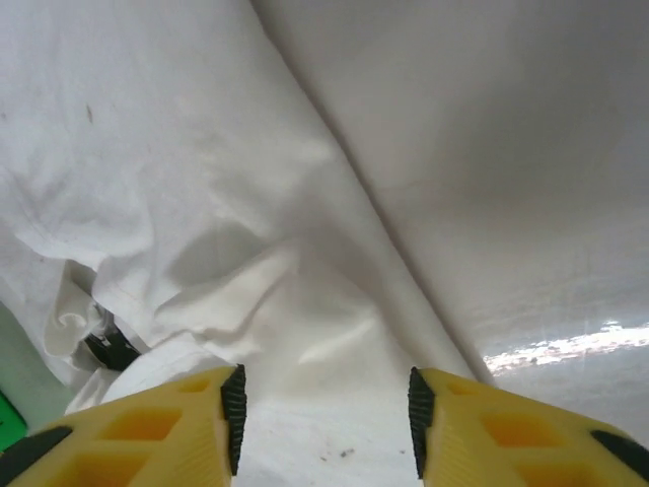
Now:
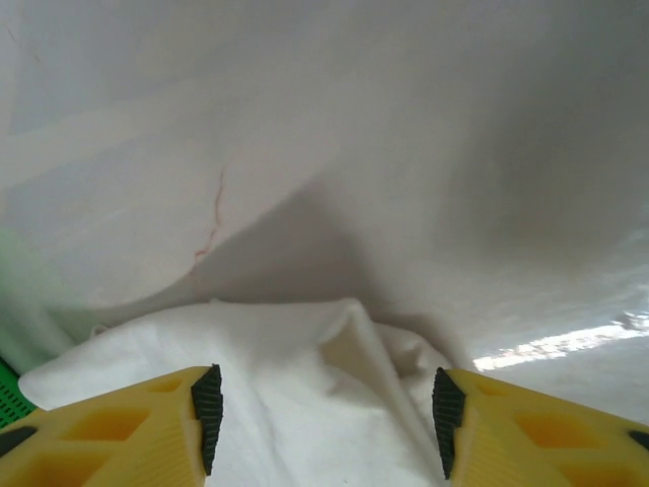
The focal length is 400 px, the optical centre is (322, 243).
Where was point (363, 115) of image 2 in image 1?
out of view
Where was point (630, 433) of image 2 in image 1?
on the gripper
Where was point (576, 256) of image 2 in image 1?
[614, 111]
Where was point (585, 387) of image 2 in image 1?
[602, 280]
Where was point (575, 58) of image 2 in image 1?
out of view
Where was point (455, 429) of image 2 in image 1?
on the gripper
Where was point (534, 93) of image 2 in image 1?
out of view
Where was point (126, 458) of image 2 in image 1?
on the gripper
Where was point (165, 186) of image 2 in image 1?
[163, 65]
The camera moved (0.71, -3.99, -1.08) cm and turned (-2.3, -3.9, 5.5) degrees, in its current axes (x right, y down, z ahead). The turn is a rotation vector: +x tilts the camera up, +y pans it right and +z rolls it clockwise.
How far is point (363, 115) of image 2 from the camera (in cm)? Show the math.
In image 1: out of view, so can't triangulate
Depth ≈ 9.5 cm
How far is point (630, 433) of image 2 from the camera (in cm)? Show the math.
In image 1: it moves with the camera, so can't triangulate
Depth ≈ 6.2 cm
